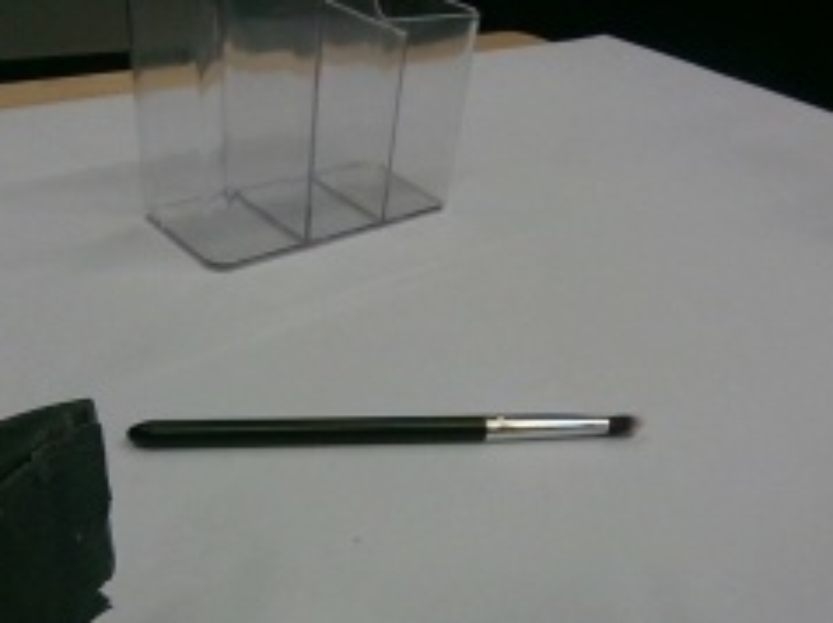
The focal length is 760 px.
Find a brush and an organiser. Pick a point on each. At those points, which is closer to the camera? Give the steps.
Brush: at (379, 428), depth ~ 22.6 cm
Organiser: at (302, 117), depth ~ 27.7 cm
Compare the depths: 22.6 < 27.7
Closer: brush
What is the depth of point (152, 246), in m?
0.30
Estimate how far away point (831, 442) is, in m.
0.26
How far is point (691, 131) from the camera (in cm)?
50.3
